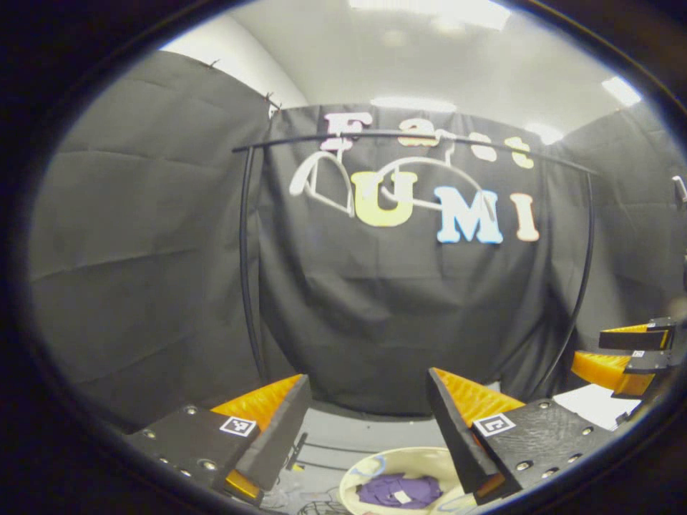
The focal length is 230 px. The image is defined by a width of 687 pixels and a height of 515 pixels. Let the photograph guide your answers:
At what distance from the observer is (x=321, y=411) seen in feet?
3.645

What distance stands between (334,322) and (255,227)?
66.4 cm

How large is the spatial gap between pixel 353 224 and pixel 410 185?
344 mm

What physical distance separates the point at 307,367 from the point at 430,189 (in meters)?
1.159

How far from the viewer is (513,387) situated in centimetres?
87.8

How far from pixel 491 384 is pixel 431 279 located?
0.885 meters

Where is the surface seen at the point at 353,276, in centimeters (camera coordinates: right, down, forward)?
(4.1, 9.3, 97.8)

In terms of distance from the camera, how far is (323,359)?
3.337 feet

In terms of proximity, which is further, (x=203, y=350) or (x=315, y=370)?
(x=315, y=370)

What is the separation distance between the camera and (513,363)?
888mm

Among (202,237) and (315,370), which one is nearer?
(202,237)

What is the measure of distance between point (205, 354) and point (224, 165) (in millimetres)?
996

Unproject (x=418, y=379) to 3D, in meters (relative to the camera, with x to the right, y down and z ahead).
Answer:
(0.355, 0.678, 0.922)

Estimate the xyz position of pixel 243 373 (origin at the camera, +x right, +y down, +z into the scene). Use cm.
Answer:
(-53.6, 67.5, 96.8)

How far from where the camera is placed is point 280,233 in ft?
3.542

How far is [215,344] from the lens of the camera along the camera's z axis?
2.824ft

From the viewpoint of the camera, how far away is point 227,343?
0.922 meters

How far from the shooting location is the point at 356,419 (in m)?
1.043

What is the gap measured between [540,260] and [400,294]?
2.463ft

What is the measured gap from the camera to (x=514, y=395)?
0.879 m
